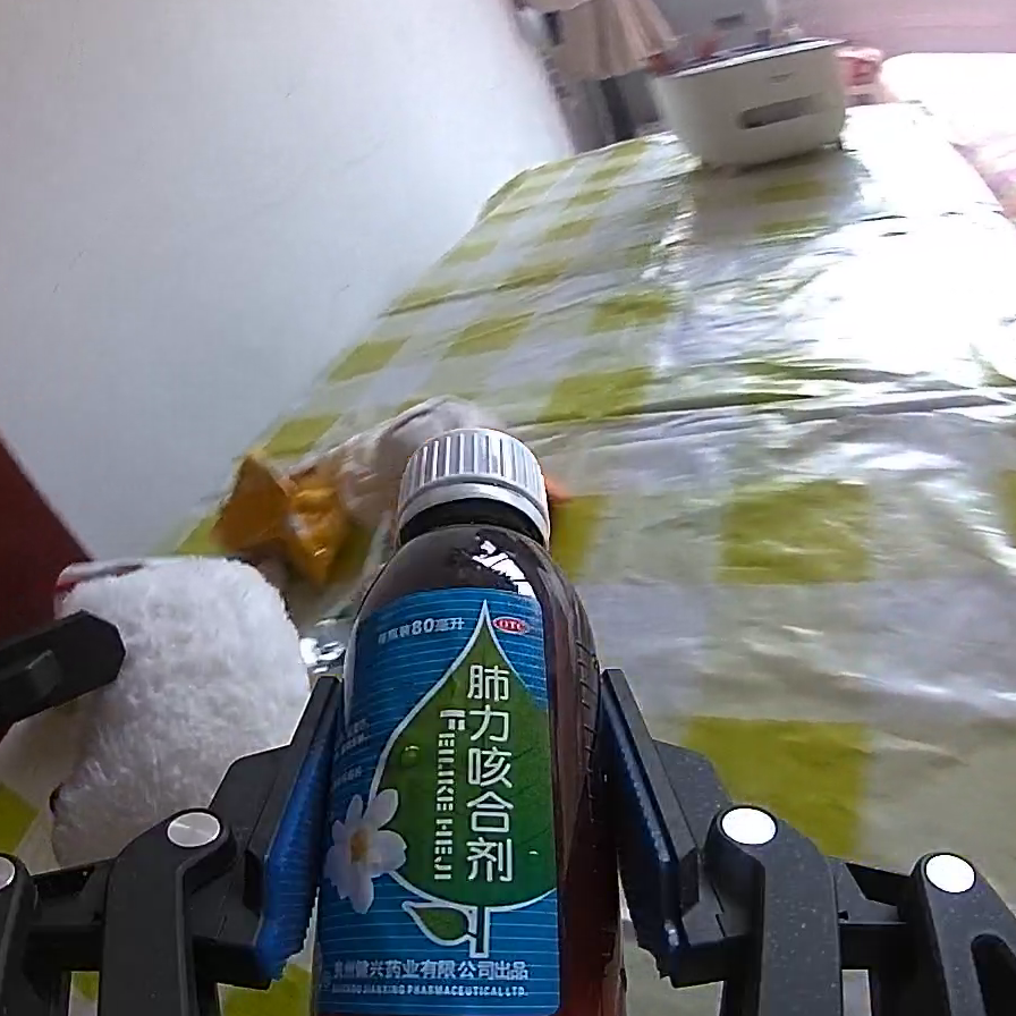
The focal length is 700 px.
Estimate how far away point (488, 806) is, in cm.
8.2
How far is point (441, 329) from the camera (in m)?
0.55
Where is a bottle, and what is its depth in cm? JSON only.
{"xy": [471, 882], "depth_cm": 7.6}
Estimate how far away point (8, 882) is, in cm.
6.1
